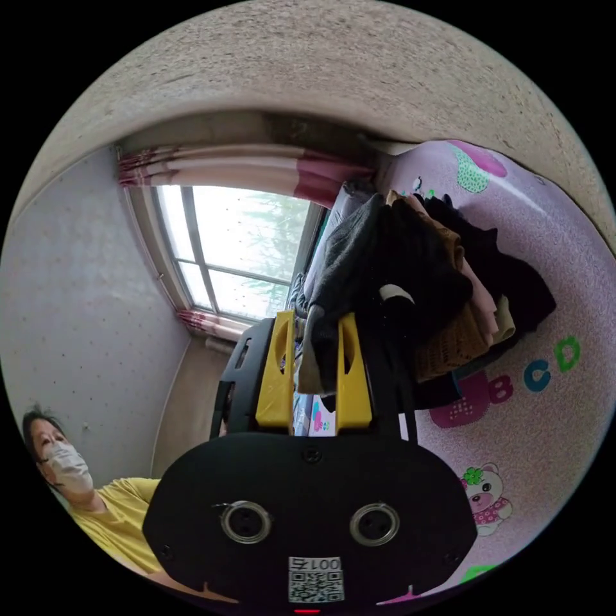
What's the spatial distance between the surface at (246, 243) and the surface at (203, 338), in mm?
2285 millimeters
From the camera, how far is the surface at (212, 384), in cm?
276.3 centimeters
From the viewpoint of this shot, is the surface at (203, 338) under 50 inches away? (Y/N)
N
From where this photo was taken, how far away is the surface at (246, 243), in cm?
174.0 centimeters
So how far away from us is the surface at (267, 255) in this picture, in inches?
72.7 inches
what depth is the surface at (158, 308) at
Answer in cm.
205.4 centimeters
